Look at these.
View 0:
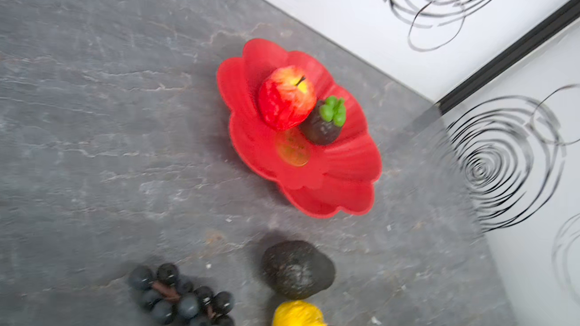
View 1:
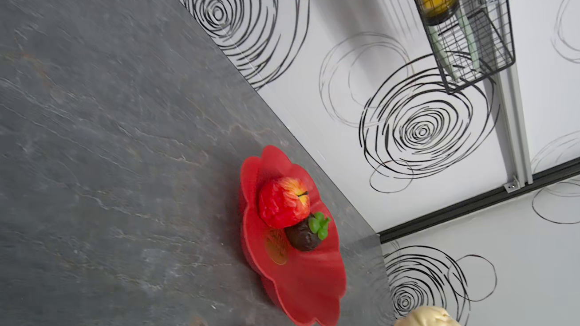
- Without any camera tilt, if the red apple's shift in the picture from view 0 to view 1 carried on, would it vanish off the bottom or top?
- Bottom
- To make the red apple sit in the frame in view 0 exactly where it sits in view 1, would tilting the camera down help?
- No
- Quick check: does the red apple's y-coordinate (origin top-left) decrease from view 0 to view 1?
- No
